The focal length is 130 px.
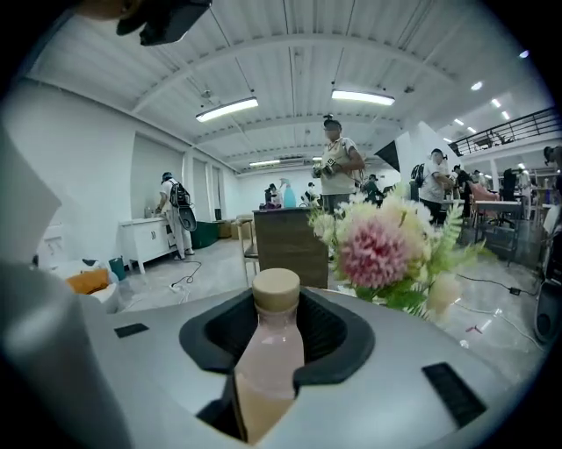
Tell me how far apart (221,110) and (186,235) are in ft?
7.527

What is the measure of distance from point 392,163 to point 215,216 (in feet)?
21.137

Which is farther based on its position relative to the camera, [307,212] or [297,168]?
[297,168]

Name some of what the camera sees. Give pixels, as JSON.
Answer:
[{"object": "bottle", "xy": [273, 334]}]

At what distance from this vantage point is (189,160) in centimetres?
291.2

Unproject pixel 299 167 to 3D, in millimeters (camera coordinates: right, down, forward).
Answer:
(682, -1957, 4624)

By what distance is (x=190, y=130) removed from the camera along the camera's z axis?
2419mm

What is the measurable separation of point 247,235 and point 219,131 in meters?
2.778

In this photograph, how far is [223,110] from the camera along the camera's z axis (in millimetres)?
1759

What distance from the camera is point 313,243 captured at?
0.819m

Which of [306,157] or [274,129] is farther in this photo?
[306,157]

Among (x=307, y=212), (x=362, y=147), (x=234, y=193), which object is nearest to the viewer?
(x=307, y=212)

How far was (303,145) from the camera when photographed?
394.8 centimetres

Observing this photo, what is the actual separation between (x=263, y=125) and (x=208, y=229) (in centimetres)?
276.3

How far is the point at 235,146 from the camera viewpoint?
3682 mm

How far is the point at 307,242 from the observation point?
82.3 cm

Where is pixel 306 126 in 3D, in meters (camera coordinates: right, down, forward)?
(0.679, -2.421, 2.930)

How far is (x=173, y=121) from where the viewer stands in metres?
1.934
